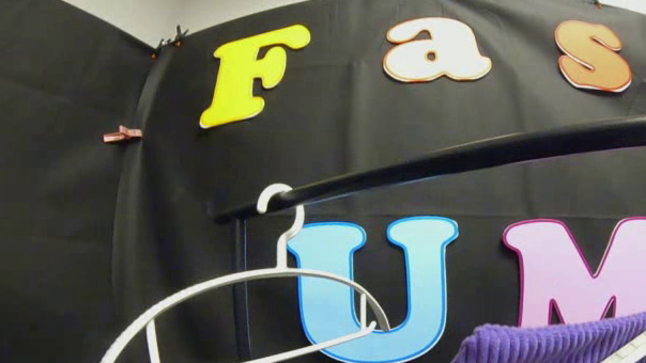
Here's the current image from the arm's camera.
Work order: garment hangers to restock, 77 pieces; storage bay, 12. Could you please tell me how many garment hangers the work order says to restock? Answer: The work order says to restock 77 pieces.
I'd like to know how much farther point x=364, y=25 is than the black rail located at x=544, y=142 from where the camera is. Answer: About 24.8 inches.
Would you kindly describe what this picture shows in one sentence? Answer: A white hanger hangs from a black rail in front of a dark backdrop decorated with colourful cut-out letters, with some purple ribbed fabric at the lower right.
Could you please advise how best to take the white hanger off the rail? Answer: Grip its neck and lift the hook clear.
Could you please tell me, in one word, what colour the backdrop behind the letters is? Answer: Black
